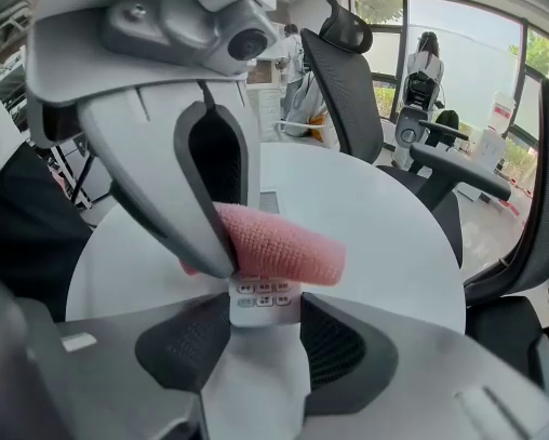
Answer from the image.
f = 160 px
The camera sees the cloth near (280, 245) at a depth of 9.3 centimeters.
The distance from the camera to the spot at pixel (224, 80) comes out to 8.3 centimeters.
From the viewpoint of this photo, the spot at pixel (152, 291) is 12.4 centimeters away.
